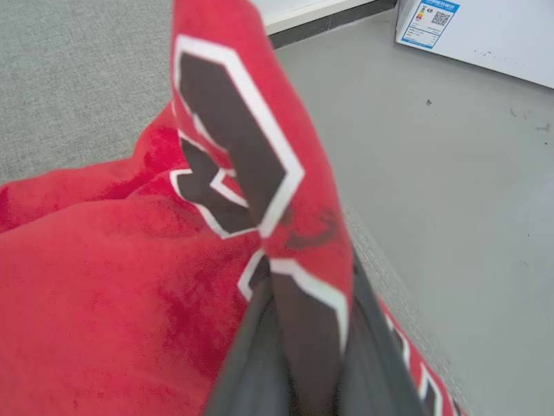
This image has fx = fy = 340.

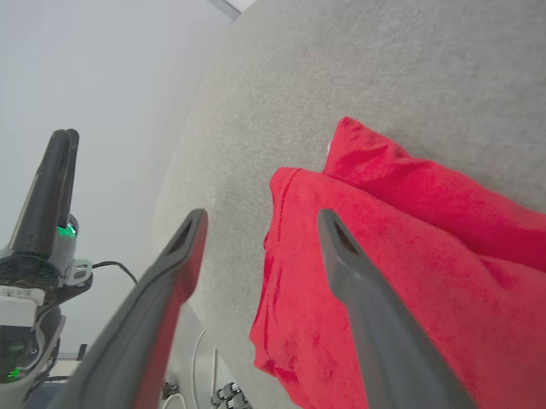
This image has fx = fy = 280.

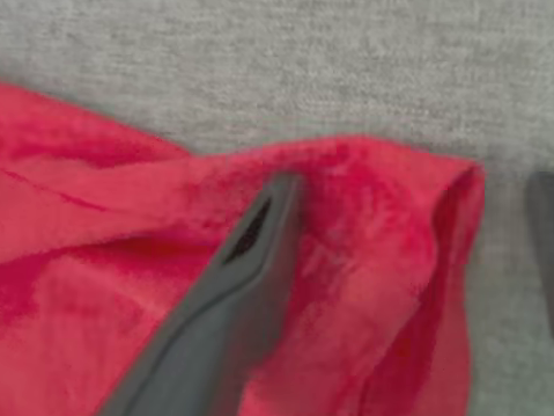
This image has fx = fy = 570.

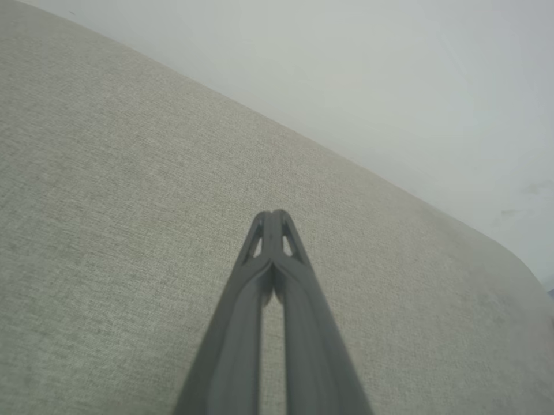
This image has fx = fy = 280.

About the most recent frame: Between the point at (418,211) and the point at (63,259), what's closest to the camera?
The point at (63,259).

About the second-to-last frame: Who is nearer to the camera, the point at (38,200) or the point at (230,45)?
The point at (230,45).

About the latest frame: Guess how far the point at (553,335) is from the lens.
16.0 inches.

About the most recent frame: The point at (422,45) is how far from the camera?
20.3 inches.

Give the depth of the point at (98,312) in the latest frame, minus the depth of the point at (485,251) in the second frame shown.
1.2 inches.

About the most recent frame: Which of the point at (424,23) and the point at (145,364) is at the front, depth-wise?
The point at (145,364).

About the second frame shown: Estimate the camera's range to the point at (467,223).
5.2 inches.

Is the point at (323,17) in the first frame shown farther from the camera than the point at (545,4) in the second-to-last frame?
Yes.

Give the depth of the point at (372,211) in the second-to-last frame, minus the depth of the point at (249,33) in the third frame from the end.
-12.7 inches.

